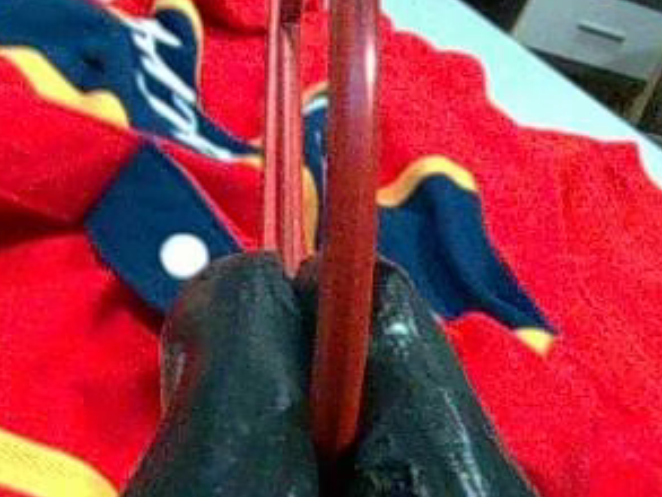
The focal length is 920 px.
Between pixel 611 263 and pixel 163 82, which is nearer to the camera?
pixel 163 82

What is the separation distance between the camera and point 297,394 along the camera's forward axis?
0.070 meters

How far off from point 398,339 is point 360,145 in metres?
0.017

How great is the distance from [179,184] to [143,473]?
0.231 metres

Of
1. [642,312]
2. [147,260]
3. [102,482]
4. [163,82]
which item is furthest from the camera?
[642,312]

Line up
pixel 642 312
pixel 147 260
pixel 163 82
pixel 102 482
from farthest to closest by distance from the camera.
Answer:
pixel 642 312 > pixel 163 82 > pixel 147 260 > pixel 102 482

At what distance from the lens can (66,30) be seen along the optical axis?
1.510ft

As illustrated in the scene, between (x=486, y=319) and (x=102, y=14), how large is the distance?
29.5 centimetres

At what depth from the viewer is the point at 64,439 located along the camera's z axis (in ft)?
0.786

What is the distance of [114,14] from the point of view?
50.5 cm

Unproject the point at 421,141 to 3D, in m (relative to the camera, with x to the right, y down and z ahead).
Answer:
(0.050, -0.060, 0.528)

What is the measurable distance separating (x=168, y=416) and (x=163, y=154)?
23.6 centimetres

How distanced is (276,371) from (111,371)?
0.635 ft

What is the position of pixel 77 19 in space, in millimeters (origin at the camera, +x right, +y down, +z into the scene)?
(-133, -121, 474)

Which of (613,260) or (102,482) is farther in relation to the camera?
(613,260)

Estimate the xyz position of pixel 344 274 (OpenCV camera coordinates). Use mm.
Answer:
(1, 2, 69)

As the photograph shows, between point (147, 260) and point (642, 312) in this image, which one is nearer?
point (147, 260)

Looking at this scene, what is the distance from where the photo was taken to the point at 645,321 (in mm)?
474

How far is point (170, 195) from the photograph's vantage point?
11.34 inches

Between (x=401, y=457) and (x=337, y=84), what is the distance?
2.7 cm

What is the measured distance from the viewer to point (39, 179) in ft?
0.943

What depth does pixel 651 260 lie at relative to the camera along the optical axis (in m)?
0.550

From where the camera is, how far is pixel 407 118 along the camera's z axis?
0.559m
